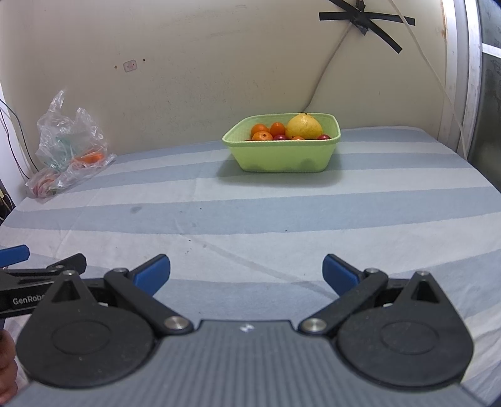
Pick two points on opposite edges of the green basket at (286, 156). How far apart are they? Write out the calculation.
True span ≈ 16.0 cm
Opposite edges: (224, 143), (337, 142)
Apparent span = √((337 - 224)² + (143 - 142)²) = 113 px
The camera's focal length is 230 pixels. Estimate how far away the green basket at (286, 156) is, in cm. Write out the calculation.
Distance from the camera = focal length × true span / apparent span = 230 × 16.0 / 113 = 32.6 cm
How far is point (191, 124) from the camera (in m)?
0.521
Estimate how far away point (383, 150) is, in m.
0.372
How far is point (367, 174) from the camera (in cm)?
31.0
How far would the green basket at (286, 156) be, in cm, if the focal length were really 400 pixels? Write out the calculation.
Distance from the camera = focal length × true span / apparent span = 400 × 16.0 / 113 = 56.6 cm
